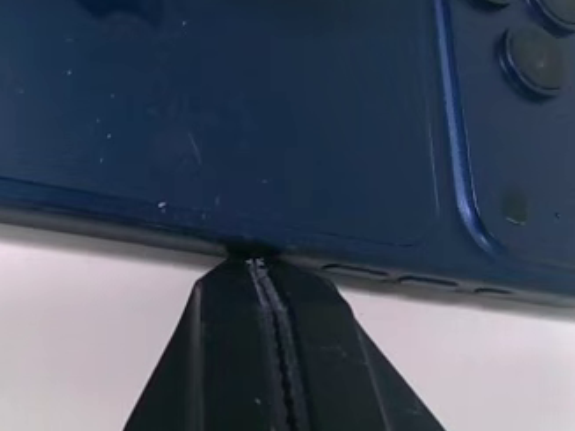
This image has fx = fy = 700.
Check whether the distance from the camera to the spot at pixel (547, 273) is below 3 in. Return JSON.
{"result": false}
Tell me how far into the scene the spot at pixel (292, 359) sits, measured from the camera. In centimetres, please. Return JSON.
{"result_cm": 6.9}
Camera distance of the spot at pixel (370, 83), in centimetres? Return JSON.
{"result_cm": 11.5}
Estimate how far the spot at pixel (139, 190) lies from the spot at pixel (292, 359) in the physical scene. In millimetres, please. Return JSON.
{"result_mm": 34}
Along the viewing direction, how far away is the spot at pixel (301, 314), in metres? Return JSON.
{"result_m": 0.074}
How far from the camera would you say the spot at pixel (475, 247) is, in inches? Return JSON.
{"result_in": 4.5}
